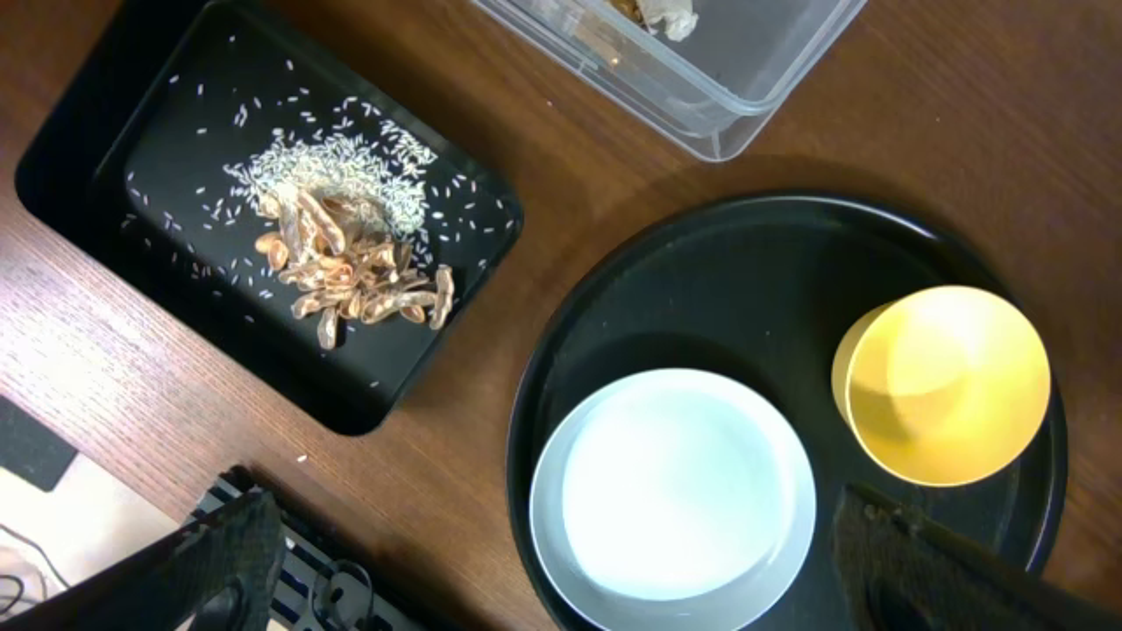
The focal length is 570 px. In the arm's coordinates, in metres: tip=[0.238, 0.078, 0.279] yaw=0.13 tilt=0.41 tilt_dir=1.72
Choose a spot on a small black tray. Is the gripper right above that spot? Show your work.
Small black tray: pixel (730, 295)
Spot straight below the gripper: (565, 347)
Gap right in the picture ~ 0.110 m
Gap up in the picture ~ 0.036 m
Picture right, in the arm's axes = (cos(yaw), sin(yaw)) = (cos(0.13), sin(0.13)) = (0.992, 0.130)
Picture up, in the arm's axes = (-sin(yaw), cos(yaw)) = (-0.130, 0.992)
Move = gap right * picture right + gap up * picture up = 0.110 * (0.992, 0.130) + 0.036 * (-0.130, 0.992) = (0.104, 0.050) m
New position = tip + move = (0.238, 0.078) + (0.104, 0.050) = (0.342, 0.128) m
Distance to move = sqrt(0.104**2 + 0.050**2) = 0.115 m
Lined up (within 0.02 m)? 0.115 >= 0.02, so no
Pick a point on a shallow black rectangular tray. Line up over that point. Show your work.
Shallow black rectangular tray: pixel (123, 160)
Spot straight below the gripper: (565, 347)
Gap right in the picture ~ -0.299 m
Gap up in the picture ~ 0.122 m
Picture right, in the arm's axes = (cos(yaw), sin(yaw)) = (cos(0.13), sin(0.13)) = (0.992, 0.130)
Picture up, in the arm's axes = (-sin(yaw), cos(yaw)) = (-0.130, 0.992)
Move = gap right * picture right + gap up * picture up = -0.299 * (0.992, 0.130) + 0.122 * (-0.130, 0.992) = (-0.312, 0.082) m
New position = tip + move = (0.238, 0.078) + (-0.312, 0.082) = (-0.074, 0.160) m
Distance to move = sqrt((-0.312)**2 + 0.082**2) = 0.323 m
Lined up to begin with (within 0.02 m)? 0.323 >= 0.02, so no
